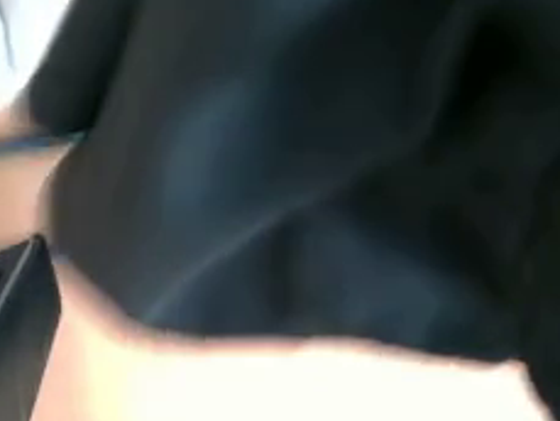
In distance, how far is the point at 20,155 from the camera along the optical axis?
1.171 metres

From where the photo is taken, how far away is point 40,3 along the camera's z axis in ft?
3.397

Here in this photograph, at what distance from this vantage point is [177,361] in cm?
110.6

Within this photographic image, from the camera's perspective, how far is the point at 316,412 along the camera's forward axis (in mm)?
1113

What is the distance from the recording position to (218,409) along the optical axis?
108.8cm

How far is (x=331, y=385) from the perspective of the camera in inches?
44.50

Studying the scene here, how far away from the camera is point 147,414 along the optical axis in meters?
1.067

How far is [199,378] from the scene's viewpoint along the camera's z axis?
43.23 inches
